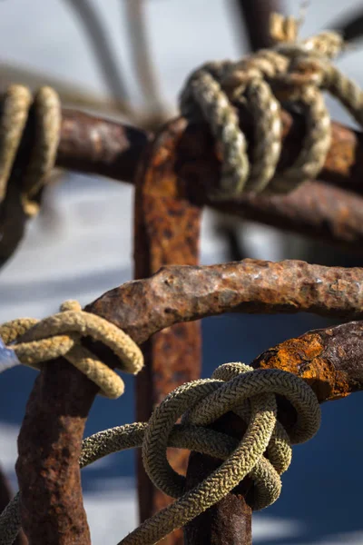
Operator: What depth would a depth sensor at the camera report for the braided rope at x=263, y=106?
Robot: 26.7 inches or so.
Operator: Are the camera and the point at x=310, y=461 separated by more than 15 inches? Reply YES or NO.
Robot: YES
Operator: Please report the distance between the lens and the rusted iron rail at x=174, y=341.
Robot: 25.3 inches, roughly.
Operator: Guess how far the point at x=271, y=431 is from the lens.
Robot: Looks like 17.5 inches.
